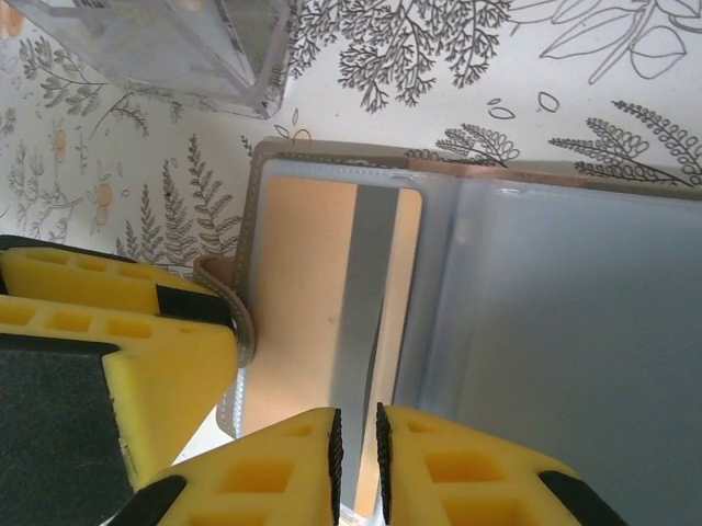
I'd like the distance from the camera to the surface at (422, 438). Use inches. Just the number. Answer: 2.9
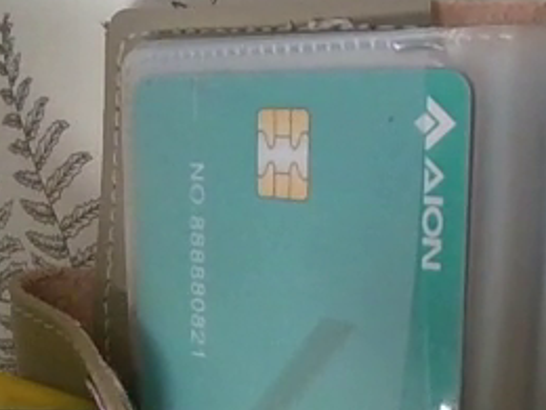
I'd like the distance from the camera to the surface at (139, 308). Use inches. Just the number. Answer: 4.9
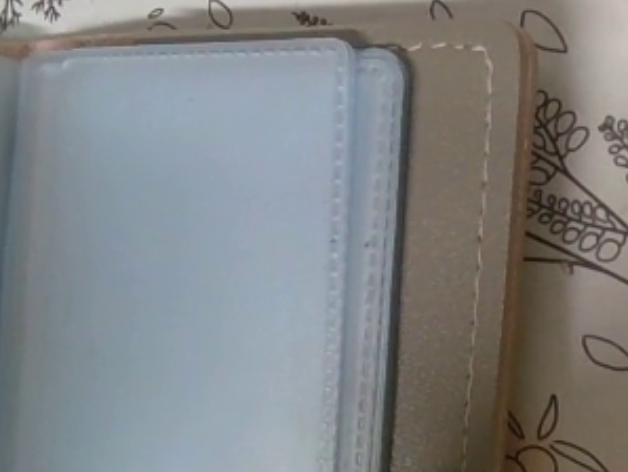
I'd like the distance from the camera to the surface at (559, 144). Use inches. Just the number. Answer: 3.5
